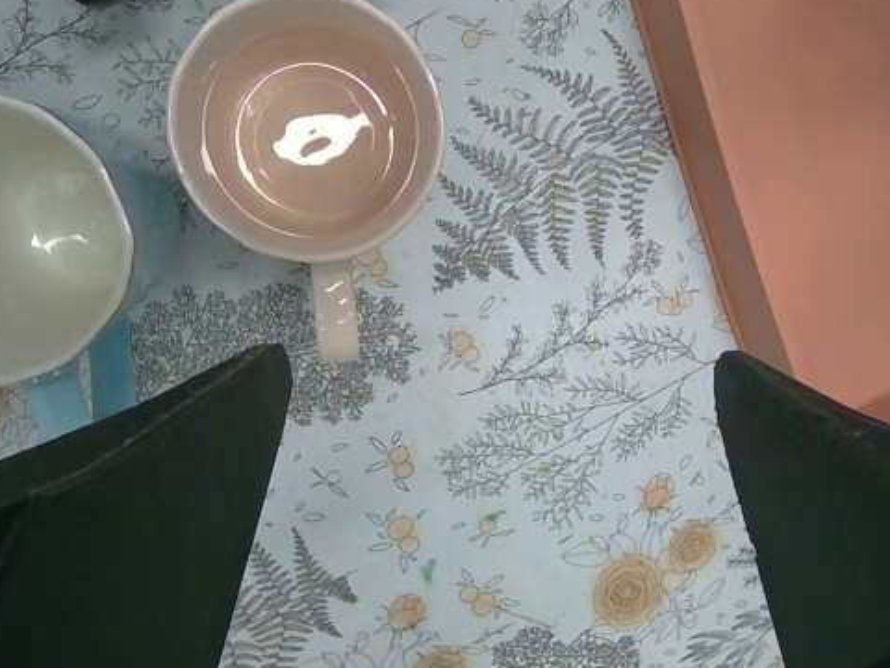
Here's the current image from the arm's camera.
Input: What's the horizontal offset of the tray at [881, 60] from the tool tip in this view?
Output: Right: 18.7cm.
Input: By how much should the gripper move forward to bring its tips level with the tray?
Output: 23.2cm.
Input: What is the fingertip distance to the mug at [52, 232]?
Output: 24.1cm.
